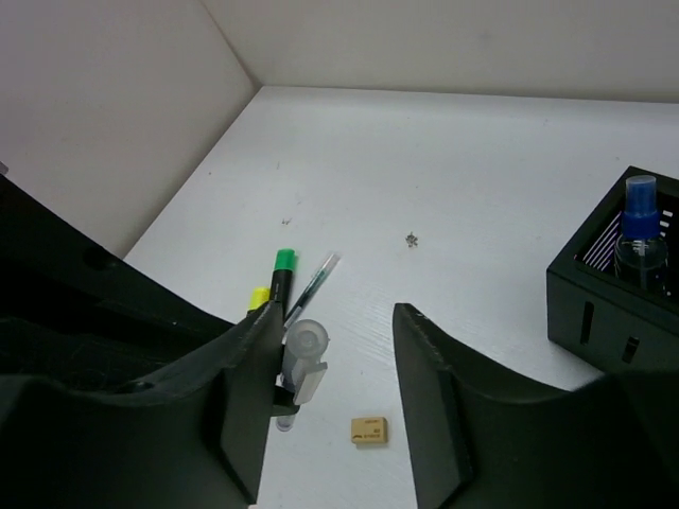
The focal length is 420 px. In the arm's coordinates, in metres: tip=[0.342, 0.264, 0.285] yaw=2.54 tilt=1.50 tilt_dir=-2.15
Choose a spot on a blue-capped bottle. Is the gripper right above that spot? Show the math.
Blue-capped bottle: pixel (640, 248)
Where the gripper would land: (462, 458)
Error right in the picture: about 0.158 m
Error up in the picture: about 0.105 m
Picture right, in the arm's axes = (cos(yaw), sin(yaw)) = (cos(2.54), sin(2.54)) = (-0.824, 0.566)
Picture up, in the arm's axes = (-sin(yaw), cos(yaw)) = (-0.566, -0.824)
Move = error right * picture right + error up * picture up = 0.158 * (-0.824, 0.566) + 0.105 * (-0.566, -0.824) = (-0.190, 0.003) m
Goal = tip + move = (0.342, 0.264) + (-0.190, 0.003) = (0.152, 0.267) m
Distance to move = sqrt((-0.190)^2 + 0.003^2) = 0.190 m
Lined up (within 0.02 m)? 0.190 >= 0.02, so no
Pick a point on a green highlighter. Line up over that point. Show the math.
Green highlighter: pixel (283, 269)
Where the gripper would land: (462, 458)
Error right in the picture: about -0.185 m
Error up in the picture: about 0.234 m
Picture right, in the arm's axes = (cos(yaw), sin(yaw)) = (cos(2.54), sin(2.54)) = (-0.824, 0.566)
Picture up, in the arm's axes = (-sin(yaw), cos(yaw)) = (-0.566, -0.824)
Move = error right * picture right + error up * picture up = -0.185 * (-0.824, 0.566) + 0.234 * (-0.566, -0.824) = (0.020, -0.298) m
Goal = tip + move = (0.342, 0.264) + (0.020, -0.298) = (0.362, -0.034) m
Distance to move = sqrt(0.020^2 + (-0.298)^2) = 0.299 m
Lined up to begin with (within 0.02 m)? 0.299 >= 0.02, so no
